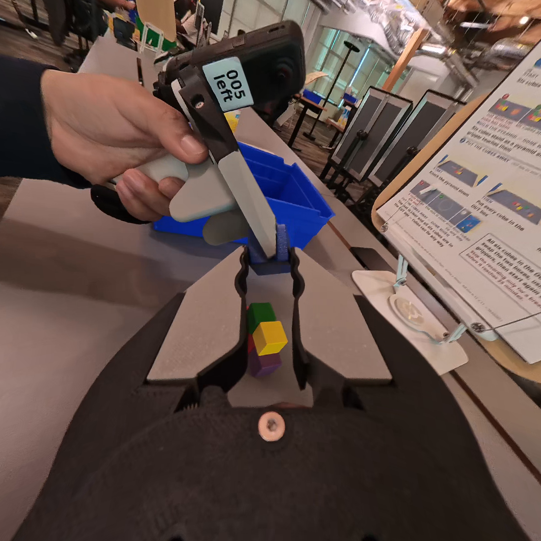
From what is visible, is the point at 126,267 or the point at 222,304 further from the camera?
the point at 126,267

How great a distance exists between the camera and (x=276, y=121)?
14.783ft

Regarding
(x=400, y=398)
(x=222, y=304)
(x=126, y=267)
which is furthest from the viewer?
(x=126, y=267)

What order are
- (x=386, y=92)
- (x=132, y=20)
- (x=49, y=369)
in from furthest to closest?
(x=132, y=20), (x=386, y=92), (x=49, y=369)

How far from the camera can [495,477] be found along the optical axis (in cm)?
27.7

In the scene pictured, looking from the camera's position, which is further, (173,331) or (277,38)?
(277,38)

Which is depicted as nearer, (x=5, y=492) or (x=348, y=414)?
(x=348, y=414)

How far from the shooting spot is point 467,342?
471 millimetres

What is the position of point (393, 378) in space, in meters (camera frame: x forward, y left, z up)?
(0.063, -0.034, -0.030)

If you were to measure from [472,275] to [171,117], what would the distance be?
370mm

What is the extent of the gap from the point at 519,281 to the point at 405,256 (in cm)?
12.3

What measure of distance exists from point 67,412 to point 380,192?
37.56 inches

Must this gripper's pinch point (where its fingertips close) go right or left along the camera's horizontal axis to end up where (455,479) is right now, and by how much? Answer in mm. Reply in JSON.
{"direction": "right", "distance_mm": 37}

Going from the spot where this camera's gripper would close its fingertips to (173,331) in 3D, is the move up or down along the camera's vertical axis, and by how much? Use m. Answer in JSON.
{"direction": "down", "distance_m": 0.035}

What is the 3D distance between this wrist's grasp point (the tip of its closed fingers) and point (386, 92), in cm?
112.1

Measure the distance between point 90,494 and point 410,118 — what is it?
3.537ft

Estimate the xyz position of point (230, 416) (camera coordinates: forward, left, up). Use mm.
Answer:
(51, 9, -33)

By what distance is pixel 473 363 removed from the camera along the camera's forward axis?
1.399 ft

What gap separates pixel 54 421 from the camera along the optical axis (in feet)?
0.544

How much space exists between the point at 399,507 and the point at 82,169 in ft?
0.819

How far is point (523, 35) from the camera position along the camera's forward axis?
3.773m

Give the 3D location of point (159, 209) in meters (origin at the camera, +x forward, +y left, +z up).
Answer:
(0.183, 0.089, 0.049)

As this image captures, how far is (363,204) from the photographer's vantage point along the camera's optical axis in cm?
209.5

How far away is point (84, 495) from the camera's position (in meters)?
0.040

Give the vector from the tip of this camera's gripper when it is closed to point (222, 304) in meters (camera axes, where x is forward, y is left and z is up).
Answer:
(-0.064, 0.019, -0.028)

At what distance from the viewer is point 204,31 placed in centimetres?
365.1

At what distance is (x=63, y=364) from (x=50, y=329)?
37 mm
